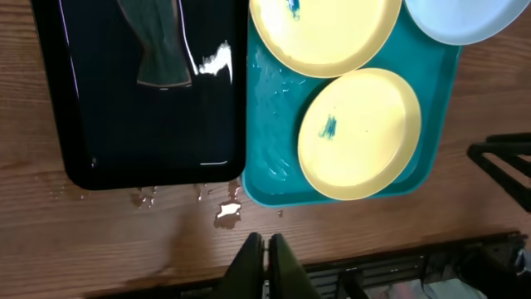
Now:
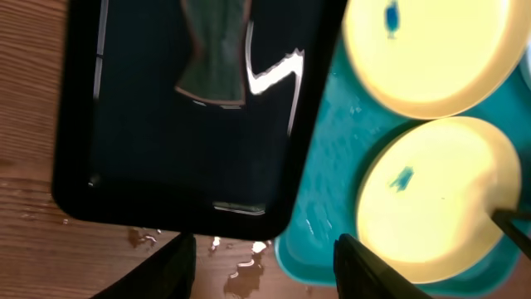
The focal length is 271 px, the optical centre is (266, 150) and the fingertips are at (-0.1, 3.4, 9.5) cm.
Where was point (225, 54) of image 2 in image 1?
[167, 48]
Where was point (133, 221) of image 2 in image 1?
[133, 184]
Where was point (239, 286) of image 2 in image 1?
[225, 220]
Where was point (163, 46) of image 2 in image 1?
[118, 50]
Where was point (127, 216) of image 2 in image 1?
[127, 181]
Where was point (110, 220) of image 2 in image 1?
[115, 186]
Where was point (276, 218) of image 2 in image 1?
[236, 164]
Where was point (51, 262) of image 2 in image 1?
[81, 228]
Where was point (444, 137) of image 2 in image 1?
[354, 86]
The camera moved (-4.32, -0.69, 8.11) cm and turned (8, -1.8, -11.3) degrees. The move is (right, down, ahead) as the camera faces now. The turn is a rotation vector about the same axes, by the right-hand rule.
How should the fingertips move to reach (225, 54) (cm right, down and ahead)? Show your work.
Match in image 1: (167, 48)
Lens distortion: small
Corrected for the turn = (167, 48) rotated by (-8, 1.8, 11.3) degrees = (198, 74)
Parallax in x = 198 - 225 = -27 px
Pixels from centre = 198 - 266 = -68 px
Depth = (focal length · move right - pixels from centre · move ahead) / parallax = (271 · (-4.32) - (-68) · 8.11) / (-27) = (-1170.72 - (-551.48)) / (-27) = -619.24 / (-27) = 22.9 cm
Right of the camera = (x - centre x) · depth / focal length = (225 - 266) · 22.9 / 271 = -3.5 cm
Down from the camera = (y - centre y) · depth / focal length = (54 - 150) · 22.9 / 271 = -8.1 cm
From the fingertips = (right, down, depth) - fingertips = (-3.5, -8.1, 22.9) - (-0.1, 3.4, 9.5) = (-3.4, -11.5, 13.4) cm
Between the fingers? no
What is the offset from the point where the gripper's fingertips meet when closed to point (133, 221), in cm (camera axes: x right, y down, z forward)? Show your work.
Match in image 1: (133, 184)
Lens distortion: small
Corrected for the turn = (133, 184) rotated by (-8, 1.8, 11.3) degrees = (133, 196)
Parallax in y = 196 - 221 = -25 px
Pixels from centre = 196 - 150 = 46 px
Depth = (focal length · move down - pixels from centre · move ahead) / parallax = (271 · (-0.69) - 46 · 8.11) / (-25) = (-186.99 - 373.06) / (-25) = -560.05 / (-25) = 22.4 cm
Right of the camera = (x - centre x) · depth / focal length = (133 - 266) · 22.4 / 271 = -11.0 cm
Down from the camera = (y - centre y) · depth / focal length = (221 - 150) · 22.4 / 271 = 5.9 cm
From the fingertips = (right, down, depth) - fingertips = (-11.0, 5.9, 22.4) - (-0.1, 3.4, 9.5) = (-10.9, 2.5, 12.9) cm
Between the fingers? no
